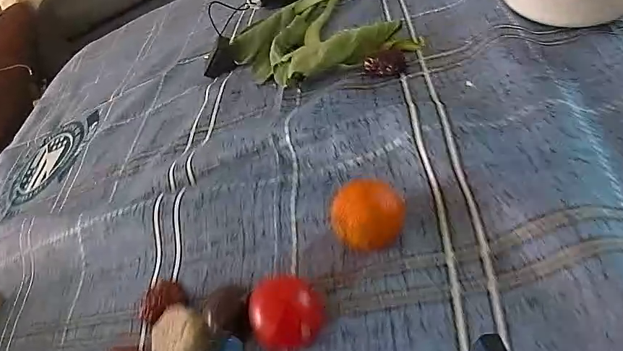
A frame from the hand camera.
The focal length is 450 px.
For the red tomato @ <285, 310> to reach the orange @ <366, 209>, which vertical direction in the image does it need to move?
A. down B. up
B
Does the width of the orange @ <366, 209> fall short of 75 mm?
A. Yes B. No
A
